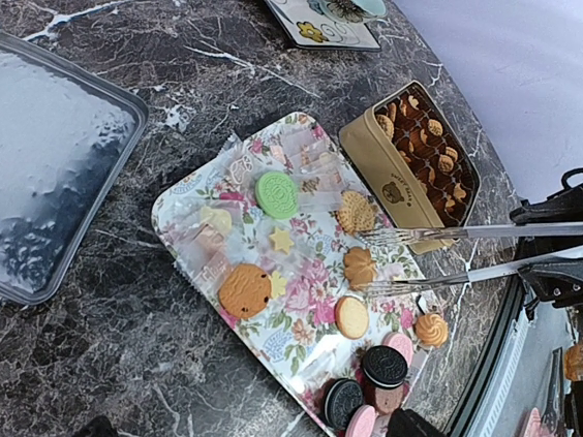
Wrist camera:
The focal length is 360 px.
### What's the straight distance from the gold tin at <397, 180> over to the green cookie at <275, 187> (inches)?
Around 5.9 inches.

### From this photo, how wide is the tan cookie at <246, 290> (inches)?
Around 1.4 inches.

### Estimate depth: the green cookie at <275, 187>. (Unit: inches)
Around 12.1 inches.

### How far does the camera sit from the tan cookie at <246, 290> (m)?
Around 0.270 metres.

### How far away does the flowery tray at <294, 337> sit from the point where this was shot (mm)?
Around 287 millimetres.

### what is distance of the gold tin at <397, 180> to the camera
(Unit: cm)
Around 35.8 centimetres.

